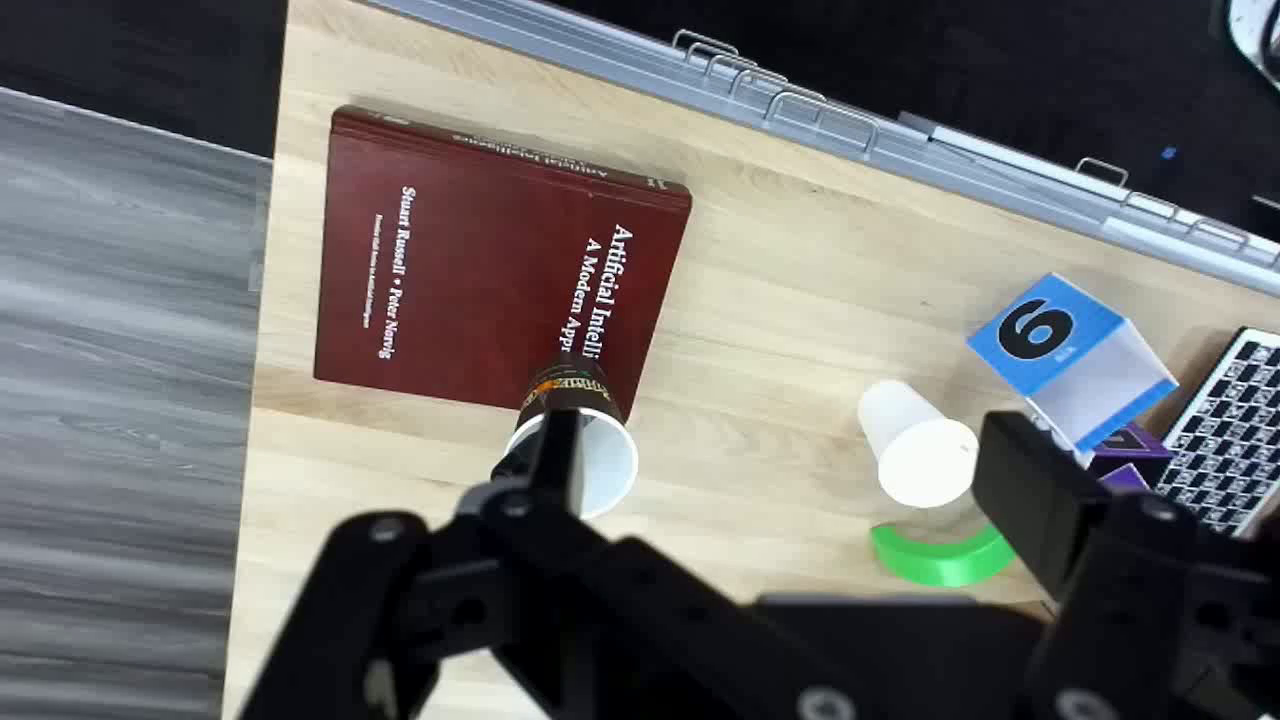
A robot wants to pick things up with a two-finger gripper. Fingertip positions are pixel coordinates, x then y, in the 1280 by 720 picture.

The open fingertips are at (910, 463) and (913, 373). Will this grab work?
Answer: No

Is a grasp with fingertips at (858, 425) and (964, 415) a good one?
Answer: Yes

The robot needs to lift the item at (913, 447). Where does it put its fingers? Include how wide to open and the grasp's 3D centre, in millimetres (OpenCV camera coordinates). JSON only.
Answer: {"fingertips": [[876, 484], [955, 408]], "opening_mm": 90, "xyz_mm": [221, 70, 601]}

